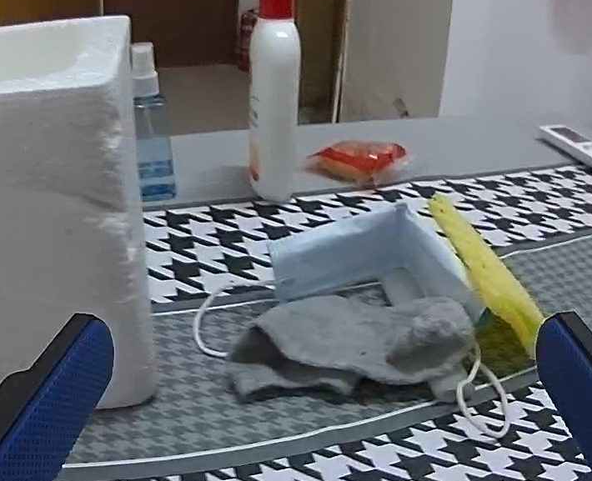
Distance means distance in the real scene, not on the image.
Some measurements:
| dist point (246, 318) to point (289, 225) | 11.1 centimeters |
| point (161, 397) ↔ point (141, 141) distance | 22.3 centimeters |
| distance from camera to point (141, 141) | 39.5 centimeters |
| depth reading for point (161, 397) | 24.8 centimeters |
